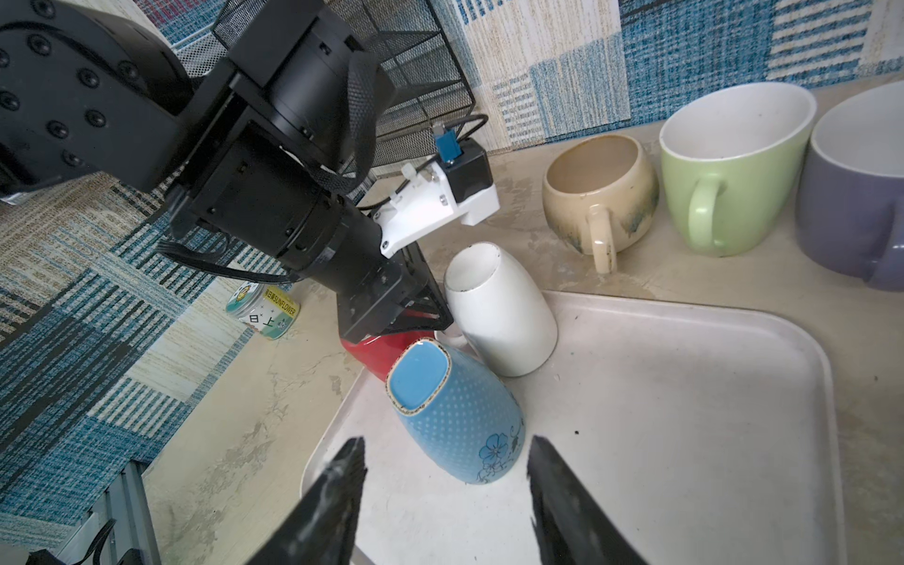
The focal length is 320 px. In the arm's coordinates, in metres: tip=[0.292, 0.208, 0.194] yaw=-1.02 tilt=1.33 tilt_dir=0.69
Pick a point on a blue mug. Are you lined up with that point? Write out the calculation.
Blue mug: pixel (455, 416)
Spot straight below the gripper: below the image
Gap right in the image ≈ -0.048 m
Gap up in the image ≈ 0.066 m
Image right, in the arm's axes = (cos(yaw), sin(yaw)) = (cos(-1.02), sin(-1.02)) = (0.523, -0.852)
Image up, in the arm's axes = (-sin(yaw), cos(yaw)) = (0.852, 0.523)
Move = gap right * image right + gap up * image up = -0.048 * (0.523, -0.852) + 0.066 * (0.852, 0.523) = (0.031, 0.075) m
Target = tip + move = (0.292, 0.208) + (0.031, 0.075) = (0.323, 0.283) m
Length of the move = sqrt(0.031^2 + 0.075^2) = 0.081 m
Lined up (within 0.02 m)? 0.081 >= 0.02, so no
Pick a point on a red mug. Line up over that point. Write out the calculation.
Red mug: pixel (387, 350)
Spot straight below the gripper: below the image
Gap right in the image ≈ -0.129 m
Gap up in the image ≈ 0.152 m
Image right, in the arm's axes = (cos(yaw), sin(yaw)) = (cos(-1.02), sin(-1.02)) = (0.523, -0.852)
Image up, in the arm's axes = (-sin(yaw), cos(yaw)) = (0.852, 0.523)
Move = gap right * image right + gap up * image up = -0.129 * (0.523, -0.852) + 0.152 * (0.852, 0.523) = (0.062, 0.189) m
Target = tip + move = (0.292, 0.208) + (0.062, 0.189) = (0.354, 0.397) m
Length of the move = sqrt(0.062^2 + 0.189^2) = 0.199 m
Lined up to begin with (within 0.02 m)? 0.199 >= 0.02, so no
